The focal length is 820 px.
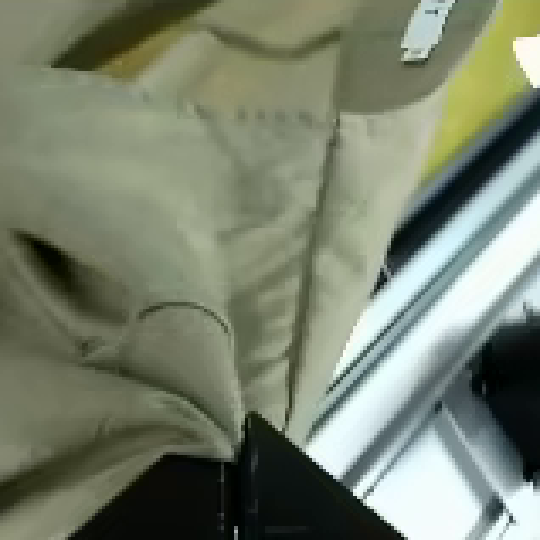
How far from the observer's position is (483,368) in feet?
2.25

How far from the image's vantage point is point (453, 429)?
2.150 feet

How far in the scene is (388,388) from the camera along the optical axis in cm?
62.7

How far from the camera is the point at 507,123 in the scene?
762mm

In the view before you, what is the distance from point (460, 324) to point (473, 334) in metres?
0.02

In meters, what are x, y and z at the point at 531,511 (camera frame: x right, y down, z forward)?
(0.218, 0.201, 0.688)

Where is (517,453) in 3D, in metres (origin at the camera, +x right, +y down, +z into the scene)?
(0.207, 0.154, 0.690)

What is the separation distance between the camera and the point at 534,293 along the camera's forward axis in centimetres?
74.5

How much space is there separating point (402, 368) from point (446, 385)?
4.7cm

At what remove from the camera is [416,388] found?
25.26 inches

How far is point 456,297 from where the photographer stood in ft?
2.25

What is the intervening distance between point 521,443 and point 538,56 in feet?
1.22

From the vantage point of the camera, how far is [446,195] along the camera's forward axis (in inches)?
27.68

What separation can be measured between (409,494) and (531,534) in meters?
0.14

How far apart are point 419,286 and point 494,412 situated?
0.12 m

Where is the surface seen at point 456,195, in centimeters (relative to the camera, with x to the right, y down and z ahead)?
(15.9, -6.4, 71.0)

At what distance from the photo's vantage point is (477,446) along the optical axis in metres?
0.67

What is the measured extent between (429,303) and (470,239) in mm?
79
